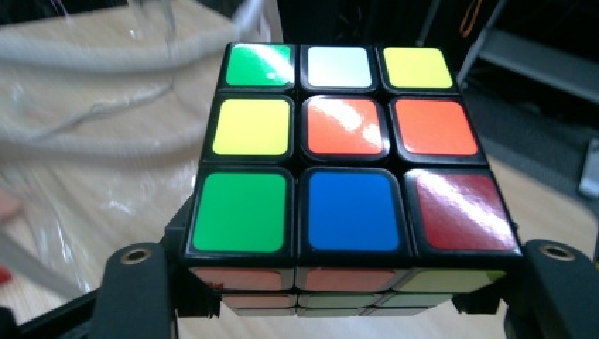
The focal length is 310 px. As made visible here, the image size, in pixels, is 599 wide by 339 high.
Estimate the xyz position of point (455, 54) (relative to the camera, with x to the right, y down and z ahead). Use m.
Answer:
(0.973, -0.721, 1.892)

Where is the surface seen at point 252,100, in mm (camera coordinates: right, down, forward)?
(-12, -18, 81)

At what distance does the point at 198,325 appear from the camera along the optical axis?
0.719ft

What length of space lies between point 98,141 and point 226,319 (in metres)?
0.242

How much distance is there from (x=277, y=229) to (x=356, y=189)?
19mm

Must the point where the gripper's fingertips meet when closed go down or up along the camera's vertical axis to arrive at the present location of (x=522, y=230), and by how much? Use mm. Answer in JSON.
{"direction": "down", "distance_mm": 55}

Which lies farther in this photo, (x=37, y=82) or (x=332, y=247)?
(x=37, y=82)

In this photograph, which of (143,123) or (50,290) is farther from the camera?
(143,123)

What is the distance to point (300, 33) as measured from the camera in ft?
5.521

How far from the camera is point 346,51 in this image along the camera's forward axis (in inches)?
3.58

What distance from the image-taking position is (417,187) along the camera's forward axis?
0.069 metres

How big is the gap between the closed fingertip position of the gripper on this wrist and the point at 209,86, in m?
0.367

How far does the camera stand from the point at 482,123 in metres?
1.638

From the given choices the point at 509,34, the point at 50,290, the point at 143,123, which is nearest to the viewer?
the point at 50,290

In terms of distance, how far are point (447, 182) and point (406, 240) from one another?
0.059 feet

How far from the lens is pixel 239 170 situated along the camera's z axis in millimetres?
71

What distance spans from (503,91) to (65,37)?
2.093 meters

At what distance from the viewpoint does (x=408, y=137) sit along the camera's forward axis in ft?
0.248

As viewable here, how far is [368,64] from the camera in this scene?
3.47 inches

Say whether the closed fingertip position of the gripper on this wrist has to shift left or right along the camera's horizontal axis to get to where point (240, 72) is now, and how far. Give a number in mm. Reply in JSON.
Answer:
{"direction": "left", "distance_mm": 25}

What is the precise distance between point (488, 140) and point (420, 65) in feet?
5.667

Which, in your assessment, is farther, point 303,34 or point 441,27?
point 441,27

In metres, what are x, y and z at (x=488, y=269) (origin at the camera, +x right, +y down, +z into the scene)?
(0.039, 0.020, 0.062)

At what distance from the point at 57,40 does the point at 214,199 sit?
57.8 centimetres

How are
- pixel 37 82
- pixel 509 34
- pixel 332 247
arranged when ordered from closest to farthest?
pixel 332 247, pixel 37 82, pixel 509 34

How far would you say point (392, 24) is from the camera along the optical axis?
2060mm

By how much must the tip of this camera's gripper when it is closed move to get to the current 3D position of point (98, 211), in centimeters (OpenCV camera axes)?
(-18.9, 2.8, 16.1)
